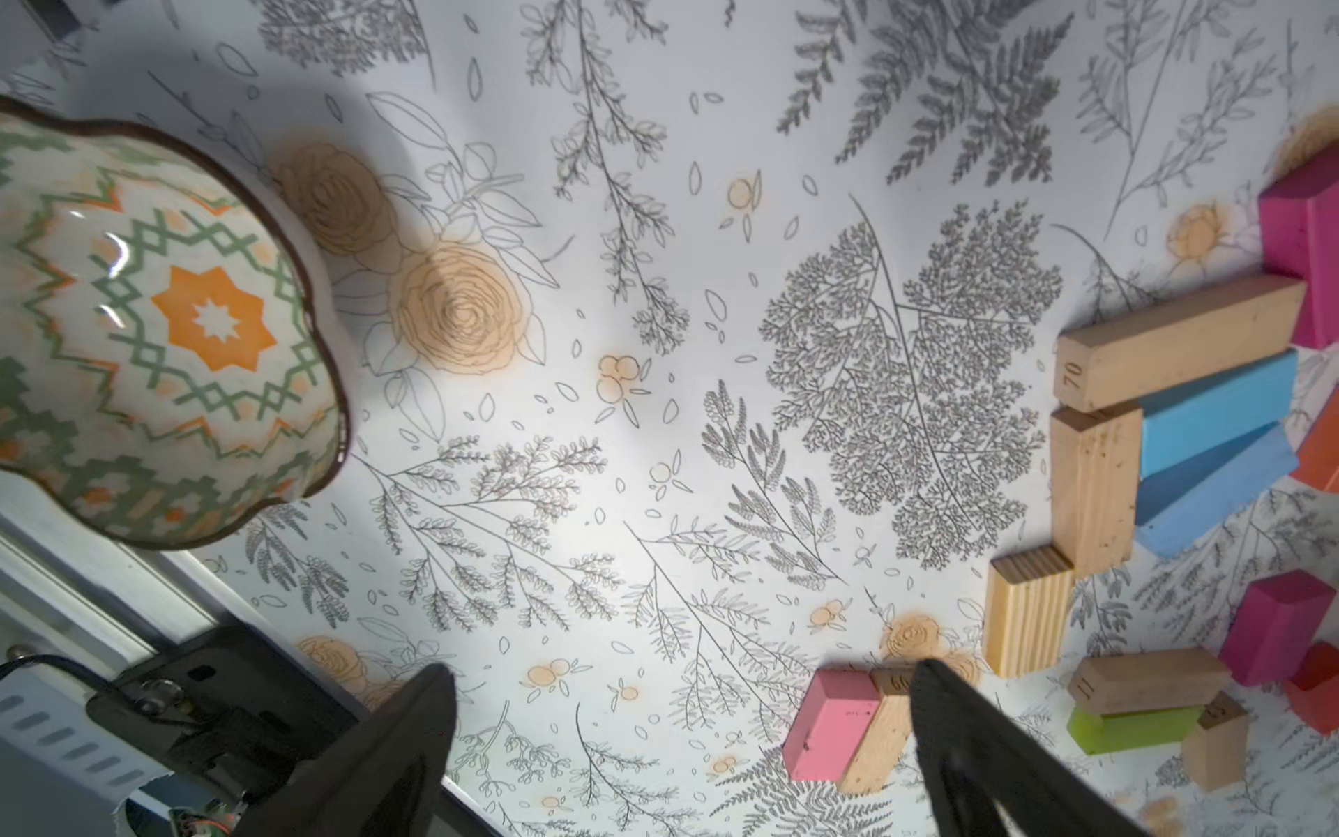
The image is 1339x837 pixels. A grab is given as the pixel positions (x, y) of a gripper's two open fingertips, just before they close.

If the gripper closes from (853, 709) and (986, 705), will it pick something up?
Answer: No

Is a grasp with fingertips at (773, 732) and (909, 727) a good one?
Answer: Yes

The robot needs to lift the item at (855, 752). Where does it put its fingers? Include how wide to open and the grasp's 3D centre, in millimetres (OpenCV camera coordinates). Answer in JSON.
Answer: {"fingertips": [[775, 725], [911, 725]], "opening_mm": 78, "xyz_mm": [89, 153, 248]}

